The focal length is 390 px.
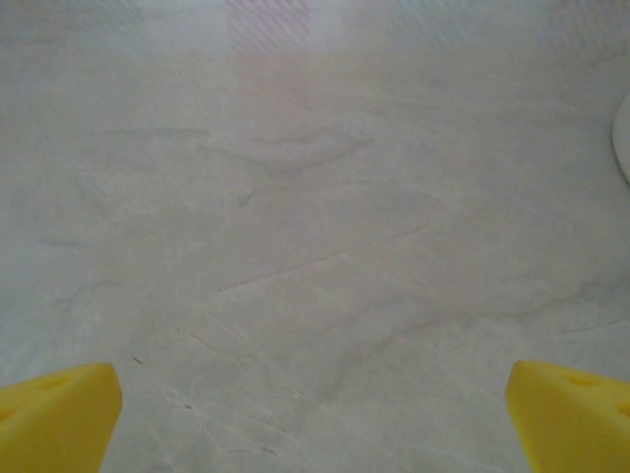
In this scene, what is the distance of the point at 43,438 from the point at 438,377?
4.71 inches

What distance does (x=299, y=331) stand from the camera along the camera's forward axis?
0.498ft

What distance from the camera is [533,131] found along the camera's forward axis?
0.753 ft

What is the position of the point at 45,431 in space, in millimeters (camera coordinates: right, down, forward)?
(-48, 35, 69)

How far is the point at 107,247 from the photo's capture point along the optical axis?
0.177 m

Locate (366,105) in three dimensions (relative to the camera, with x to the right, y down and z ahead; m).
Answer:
(0.037, -0.084, 0.246)

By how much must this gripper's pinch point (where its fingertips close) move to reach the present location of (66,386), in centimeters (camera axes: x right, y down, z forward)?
(-4.9, -0.5, -1.6)

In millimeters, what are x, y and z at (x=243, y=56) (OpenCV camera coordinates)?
(-49, -135, 286)

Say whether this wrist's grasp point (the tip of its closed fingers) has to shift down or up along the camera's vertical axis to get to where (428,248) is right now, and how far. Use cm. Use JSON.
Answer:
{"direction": "up", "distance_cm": 3.0}

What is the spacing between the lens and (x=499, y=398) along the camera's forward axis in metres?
0.135

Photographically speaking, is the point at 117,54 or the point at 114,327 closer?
the point at 114,327

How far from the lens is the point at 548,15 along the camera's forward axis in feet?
1.083

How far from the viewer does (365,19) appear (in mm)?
326

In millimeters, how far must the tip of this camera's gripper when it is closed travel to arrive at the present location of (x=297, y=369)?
52

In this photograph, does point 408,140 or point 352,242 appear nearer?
point 352,242

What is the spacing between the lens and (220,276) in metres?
0.167

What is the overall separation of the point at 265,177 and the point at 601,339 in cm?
16.5

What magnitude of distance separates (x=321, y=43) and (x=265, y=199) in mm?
170

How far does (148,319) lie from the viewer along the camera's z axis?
0.155 m

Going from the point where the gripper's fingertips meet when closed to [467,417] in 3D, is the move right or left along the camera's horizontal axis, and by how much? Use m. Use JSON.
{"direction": "right", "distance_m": 0.053}

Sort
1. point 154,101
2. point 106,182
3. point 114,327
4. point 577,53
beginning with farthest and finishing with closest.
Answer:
point 577,53 > point 154,101 > point 106,182 > point 114,327

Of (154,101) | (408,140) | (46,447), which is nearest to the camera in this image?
(46,447)

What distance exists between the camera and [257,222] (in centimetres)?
18.6

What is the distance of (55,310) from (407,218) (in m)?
0.160

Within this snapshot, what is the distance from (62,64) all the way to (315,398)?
0.297 meters

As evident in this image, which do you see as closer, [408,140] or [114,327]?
[114,327]

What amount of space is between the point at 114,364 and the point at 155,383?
0.060 feet
